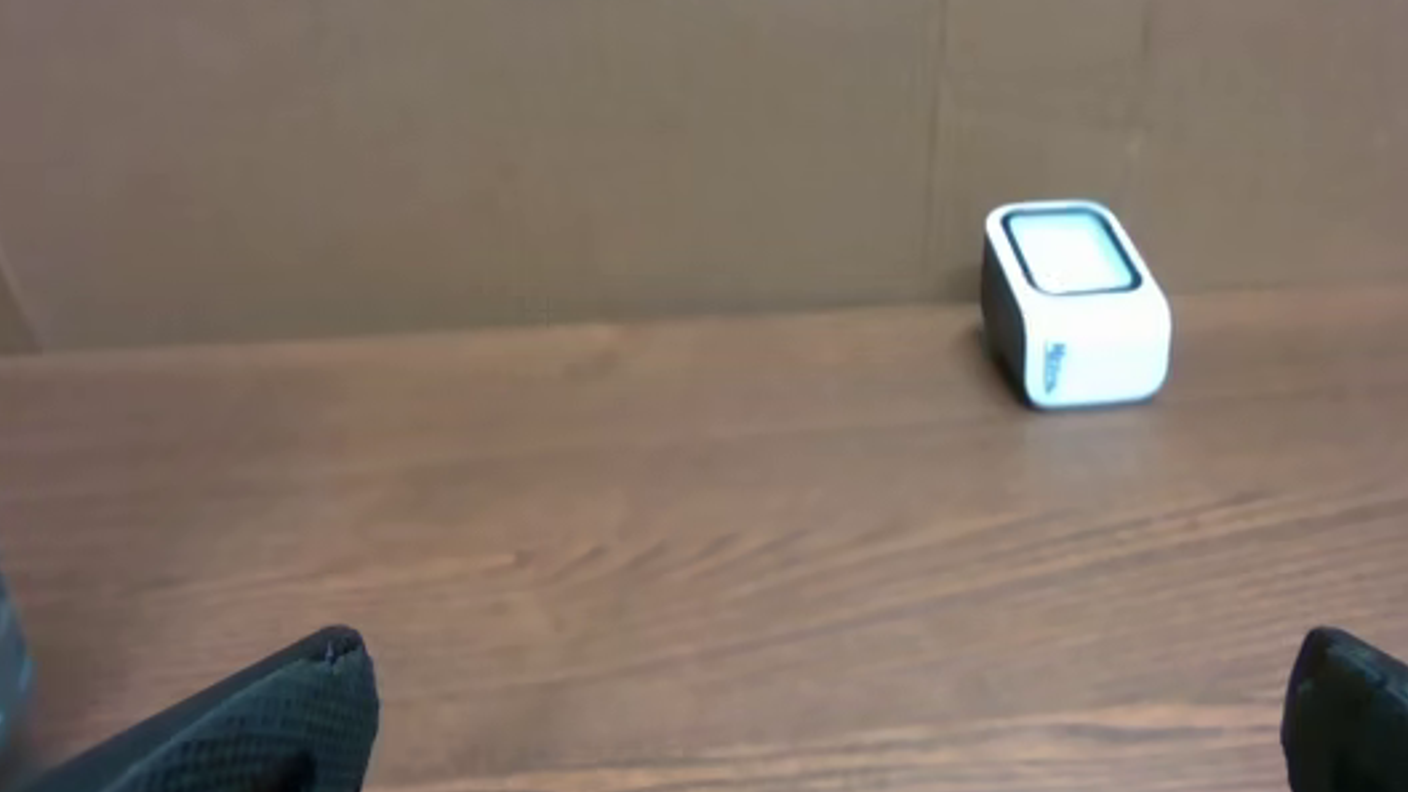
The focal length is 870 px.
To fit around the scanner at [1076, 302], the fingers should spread 4 inches.
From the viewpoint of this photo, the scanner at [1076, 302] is 20 inches away.
